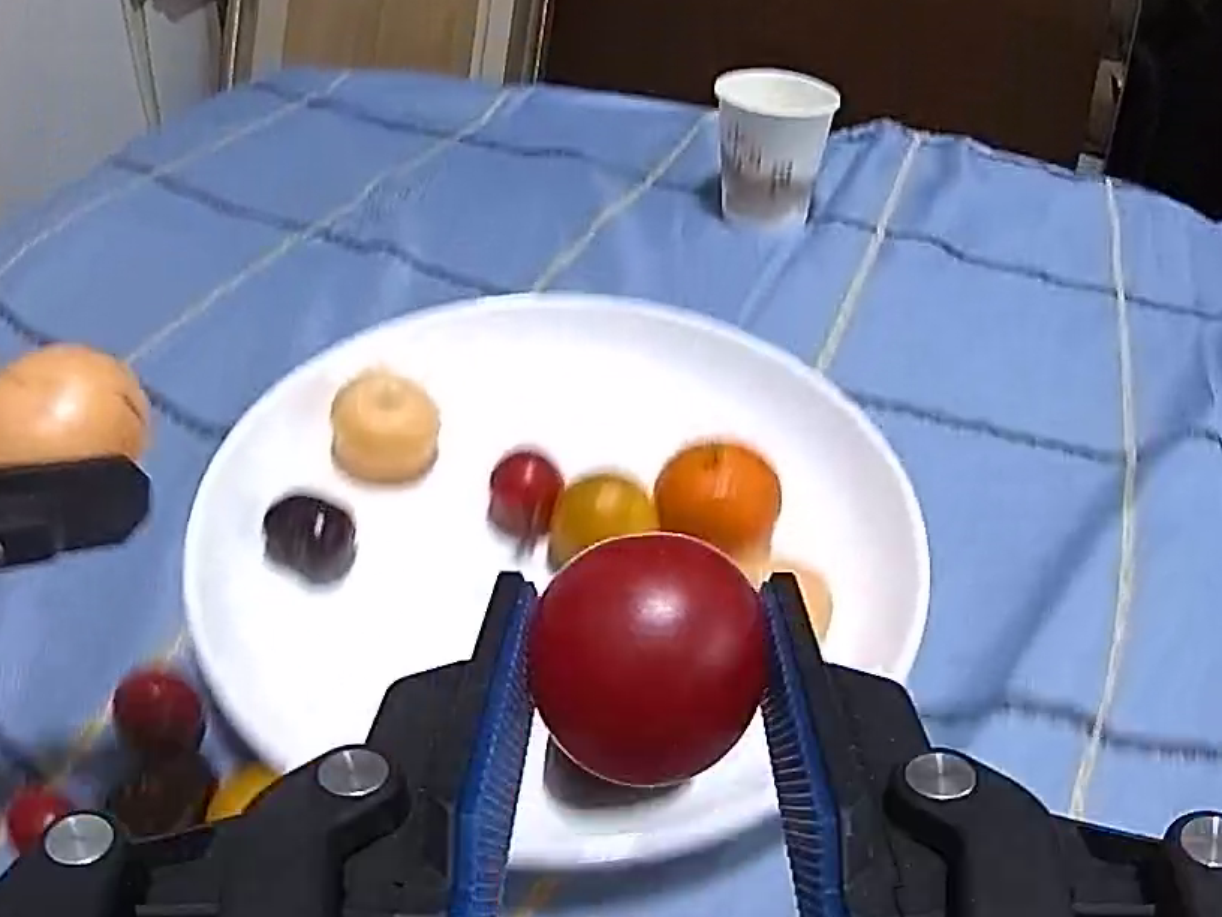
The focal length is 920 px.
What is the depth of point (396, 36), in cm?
141.5
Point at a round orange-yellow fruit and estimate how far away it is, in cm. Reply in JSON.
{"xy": [63, 405], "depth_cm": 15.4}
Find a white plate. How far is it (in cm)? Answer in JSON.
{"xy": [580, 378], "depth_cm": 40.1}
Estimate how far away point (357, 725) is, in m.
0.266
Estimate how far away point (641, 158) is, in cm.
62.8
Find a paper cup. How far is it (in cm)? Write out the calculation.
Position in the image: (771, 114)
Edge pixels: (721, 148), (824, 148)
Span in the image = 824 − 721 = 103 px
Actual span ≈ 6.0 cm
Depth = focal length × actual span ÷ span in the image = 920 × 6.0 ÷ 103 = 53.6 cm
